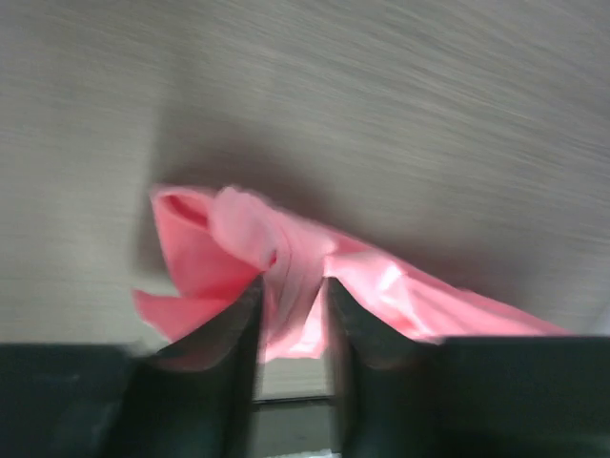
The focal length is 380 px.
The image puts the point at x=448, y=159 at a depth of 14.7 inches.
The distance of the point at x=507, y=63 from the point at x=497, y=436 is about 15.6 inches.
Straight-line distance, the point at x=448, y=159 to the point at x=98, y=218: 12.7 inches.
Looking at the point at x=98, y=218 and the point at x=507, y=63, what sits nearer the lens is the point at x=98, y=218.
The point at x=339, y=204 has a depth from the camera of 14.1 inches.
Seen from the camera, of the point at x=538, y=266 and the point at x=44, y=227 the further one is the point at x=538, y=266.
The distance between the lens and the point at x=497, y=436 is 1.2 inches.
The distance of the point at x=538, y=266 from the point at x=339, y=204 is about 13.4 inches.
